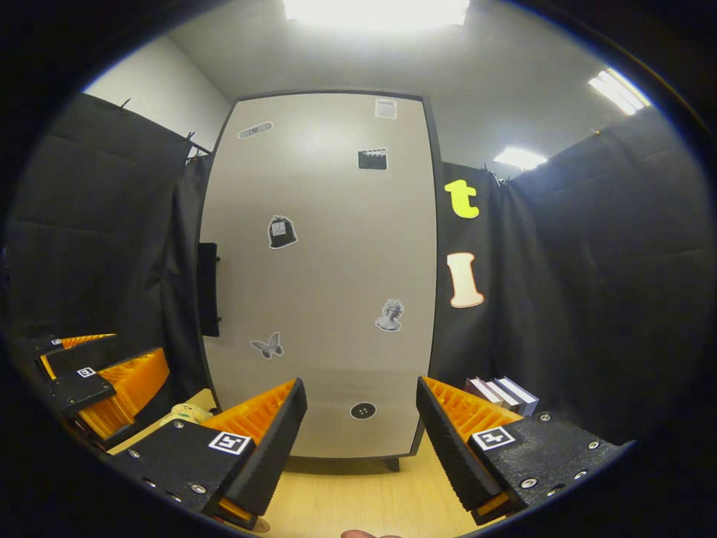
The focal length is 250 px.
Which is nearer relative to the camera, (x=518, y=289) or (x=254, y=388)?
(x=254, y=388)

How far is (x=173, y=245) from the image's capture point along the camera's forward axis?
0.558m

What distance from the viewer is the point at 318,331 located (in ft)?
0.926

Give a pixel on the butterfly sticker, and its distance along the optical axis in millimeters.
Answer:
(268,345), 279 millimeters

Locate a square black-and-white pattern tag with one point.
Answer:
[229, 442]

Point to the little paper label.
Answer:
[385,108]

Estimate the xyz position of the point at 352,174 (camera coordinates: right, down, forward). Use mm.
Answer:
(-7, -137, 283)

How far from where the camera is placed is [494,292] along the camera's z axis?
791 mm

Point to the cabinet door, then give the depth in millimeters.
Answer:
(326, 284), 283 millimeters

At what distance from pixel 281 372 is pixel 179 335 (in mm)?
519

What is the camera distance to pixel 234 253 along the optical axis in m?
0.276

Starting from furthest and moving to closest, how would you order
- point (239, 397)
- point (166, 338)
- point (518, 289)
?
point (518, 289)
point (166, 338)
point (239, 397)

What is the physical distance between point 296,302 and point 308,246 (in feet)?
0.258

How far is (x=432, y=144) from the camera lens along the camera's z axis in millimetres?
289

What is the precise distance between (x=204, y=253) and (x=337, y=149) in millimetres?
238

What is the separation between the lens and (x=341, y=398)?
0.927 feet

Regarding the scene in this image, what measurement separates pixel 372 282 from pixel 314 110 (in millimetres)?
300

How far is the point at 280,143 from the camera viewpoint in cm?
27.6

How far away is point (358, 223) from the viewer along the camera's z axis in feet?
0.933

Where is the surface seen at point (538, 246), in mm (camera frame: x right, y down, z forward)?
(698, -102, 725)

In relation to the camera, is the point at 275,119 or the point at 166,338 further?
the point at 166,338
